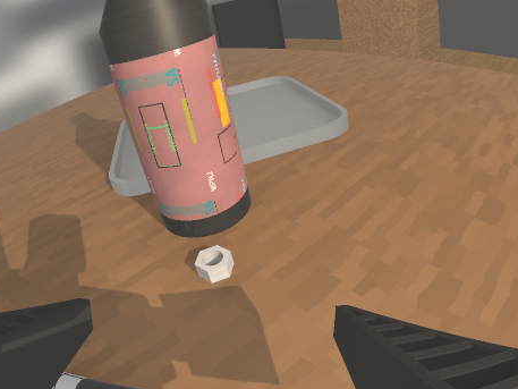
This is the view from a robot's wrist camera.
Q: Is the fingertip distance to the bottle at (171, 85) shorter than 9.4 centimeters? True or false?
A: false
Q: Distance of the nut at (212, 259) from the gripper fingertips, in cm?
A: 9.4 centimeters
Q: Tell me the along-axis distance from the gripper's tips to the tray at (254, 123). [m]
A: 0.270 meters
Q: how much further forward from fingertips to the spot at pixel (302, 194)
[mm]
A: 141 millimeters
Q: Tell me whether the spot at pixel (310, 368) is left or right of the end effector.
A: right
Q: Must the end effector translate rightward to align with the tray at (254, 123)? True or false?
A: true
